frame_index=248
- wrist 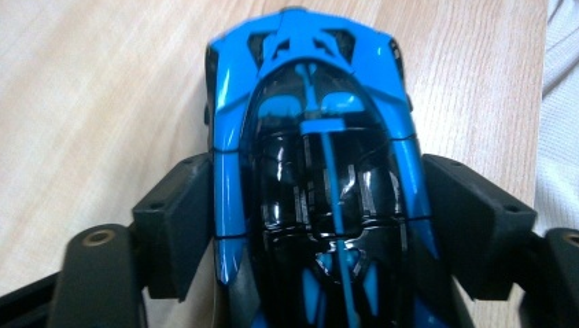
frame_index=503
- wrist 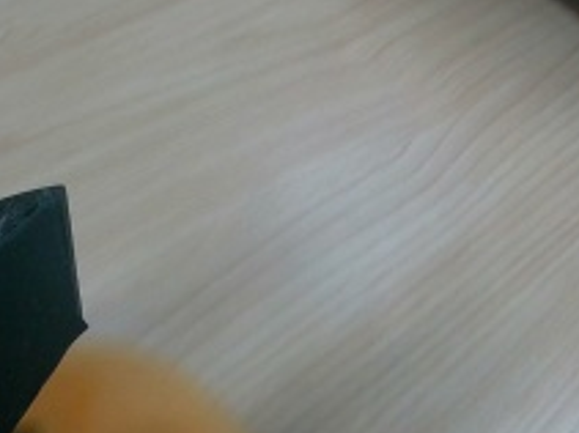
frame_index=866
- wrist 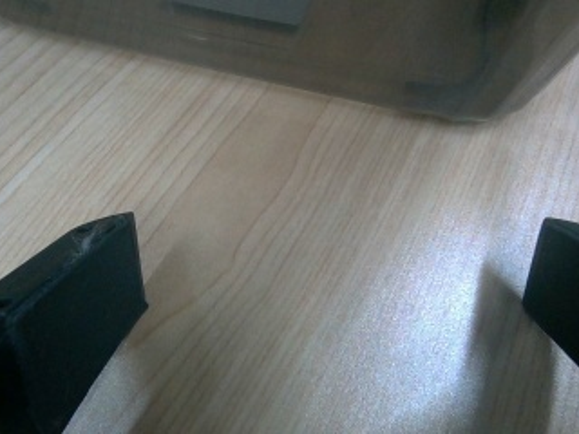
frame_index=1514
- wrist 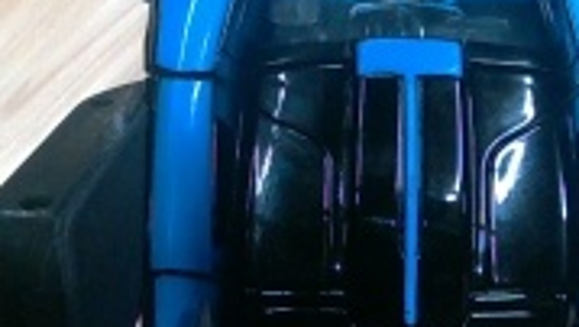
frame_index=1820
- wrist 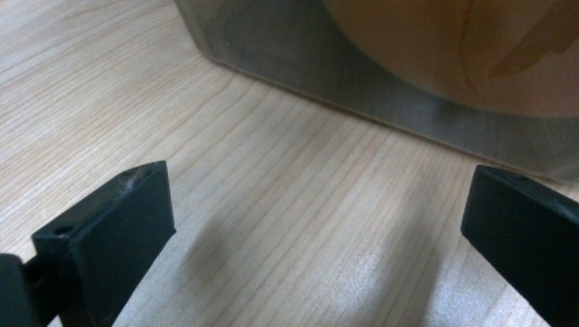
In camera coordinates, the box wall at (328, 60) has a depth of 0.11 m.
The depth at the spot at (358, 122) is 0.13 m.
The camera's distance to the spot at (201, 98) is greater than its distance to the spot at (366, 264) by 0.03 m.
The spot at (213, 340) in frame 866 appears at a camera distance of 0.09 m.
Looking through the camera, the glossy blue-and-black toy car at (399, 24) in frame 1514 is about 0.08 m away.
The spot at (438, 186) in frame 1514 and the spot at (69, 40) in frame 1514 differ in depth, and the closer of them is the spot at (438, 186) in frame 1514.
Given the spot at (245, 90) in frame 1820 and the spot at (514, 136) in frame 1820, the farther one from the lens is the spot at (245, 90) in frame 1820.
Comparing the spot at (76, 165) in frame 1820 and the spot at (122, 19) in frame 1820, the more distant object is the spot at (122, 19) in frame 1820.
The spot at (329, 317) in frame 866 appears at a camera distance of 0.09 m.
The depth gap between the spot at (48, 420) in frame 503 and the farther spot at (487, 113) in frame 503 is 0.09 m.
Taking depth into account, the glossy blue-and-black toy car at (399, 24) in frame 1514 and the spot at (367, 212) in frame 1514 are 0.02 m apart.
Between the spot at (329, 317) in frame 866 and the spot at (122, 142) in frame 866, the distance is 0.08 m.
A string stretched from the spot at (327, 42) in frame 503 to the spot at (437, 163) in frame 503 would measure 0.08 m.
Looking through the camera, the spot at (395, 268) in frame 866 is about 0.10 m away.
